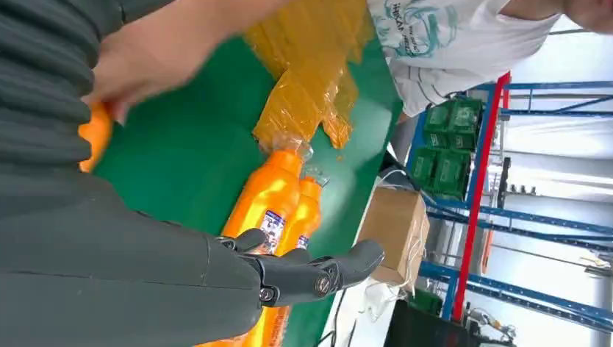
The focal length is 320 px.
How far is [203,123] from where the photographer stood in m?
0.381

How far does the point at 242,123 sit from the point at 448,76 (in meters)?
0.580

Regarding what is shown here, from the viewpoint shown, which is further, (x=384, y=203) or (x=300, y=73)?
(x=384, y=203)

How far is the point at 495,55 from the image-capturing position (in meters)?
0.673

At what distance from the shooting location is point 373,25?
2.368ft

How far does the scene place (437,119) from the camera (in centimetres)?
270.2

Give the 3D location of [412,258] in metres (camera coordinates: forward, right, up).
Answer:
(0.816, 0.273, -0.219)

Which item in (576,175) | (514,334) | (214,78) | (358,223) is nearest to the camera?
(214,78)

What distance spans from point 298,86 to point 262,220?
9.12 inches

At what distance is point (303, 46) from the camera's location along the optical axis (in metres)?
0.514

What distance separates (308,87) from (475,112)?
250.8 centimetres

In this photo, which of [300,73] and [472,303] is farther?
[472,303]

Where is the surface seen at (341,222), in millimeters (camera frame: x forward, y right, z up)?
(717, 79, -110)

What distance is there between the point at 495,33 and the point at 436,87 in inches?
8.01

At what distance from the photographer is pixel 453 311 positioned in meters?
2.036

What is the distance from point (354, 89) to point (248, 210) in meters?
0.410

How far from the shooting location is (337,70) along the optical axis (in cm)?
61.0

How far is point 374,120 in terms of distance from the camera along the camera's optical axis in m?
0.797

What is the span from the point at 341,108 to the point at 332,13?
0.176m

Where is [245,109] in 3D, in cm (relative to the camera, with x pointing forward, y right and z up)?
(43.7, -8.4, 8.7)

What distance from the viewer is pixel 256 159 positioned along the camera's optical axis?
0.470 meters

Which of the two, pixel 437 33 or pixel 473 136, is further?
pixel 473 136

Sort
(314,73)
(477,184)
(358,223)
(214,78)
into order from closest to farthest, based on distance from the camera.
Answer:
(214,78) < (314,73) < (358,223) < (477,184)
